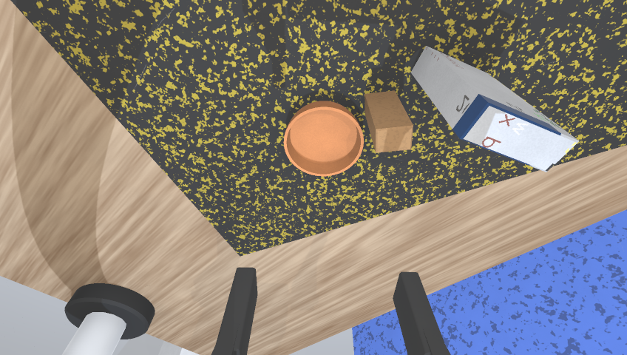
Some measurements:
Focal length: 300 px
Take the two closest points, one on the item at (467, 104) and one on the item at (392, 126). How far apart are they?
Approximately 14 mm
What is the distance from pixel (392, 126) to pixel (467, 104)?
Approximately 42 mm
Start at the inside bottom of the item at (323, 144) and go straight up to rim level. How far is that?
Approximately 11 mm
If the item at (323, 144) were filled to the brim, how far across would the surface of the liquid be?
Approximately 50 mm
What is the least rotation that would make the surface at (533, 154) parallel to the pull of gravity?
Approximately 90 deg
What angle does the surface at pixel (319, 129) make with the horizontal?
Approximately 0 deg
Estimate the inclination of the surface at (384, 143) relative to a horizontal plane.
Approximately 0 deg
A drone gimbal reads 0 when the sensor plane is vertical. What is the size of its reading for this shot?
Approximately 53 deg
